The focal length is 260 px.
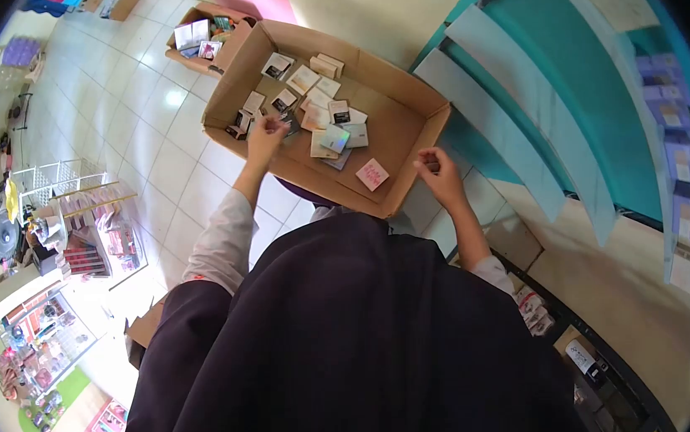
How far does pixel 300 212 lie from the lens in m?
1.278

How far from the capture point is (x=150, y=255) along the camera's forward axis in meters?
1.313

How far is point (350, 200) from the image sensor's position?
0.774 m

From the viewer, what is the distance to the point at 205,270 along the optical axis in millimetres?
302

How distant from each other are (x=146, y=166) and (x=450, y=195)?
1.622 m

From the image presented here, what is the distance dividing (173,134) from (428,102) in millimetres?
1320

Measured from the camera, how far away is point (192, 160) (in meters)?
1.196

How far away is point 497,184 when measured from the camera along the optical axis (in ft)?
4.038

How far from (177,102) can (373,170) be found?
1.211m

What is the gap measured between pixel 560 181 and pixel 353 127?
67.1 centimetres

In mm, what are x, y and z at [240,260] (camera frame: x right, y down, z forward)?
(-158, 66, 361)

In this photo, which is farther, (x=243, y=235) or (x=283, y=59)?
(x=283, y=59)

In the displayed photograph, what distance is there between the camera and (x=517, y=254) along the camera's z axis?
51.71 inches

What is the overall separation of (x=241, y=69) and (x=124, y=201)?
1.239m

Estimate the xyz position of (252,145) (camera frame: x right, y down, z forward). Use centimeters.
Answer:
(-16.5, -12.9, 43.3)

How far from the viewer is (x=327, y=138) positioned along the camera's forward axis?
0.701 meters

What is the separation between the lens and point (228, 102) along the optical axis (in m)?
0.634

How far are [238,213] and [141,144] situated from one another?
56.34 inches

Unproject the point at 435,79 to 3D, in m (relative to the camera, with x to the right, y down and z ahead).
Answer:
(0.217, -0.333, 0.533)
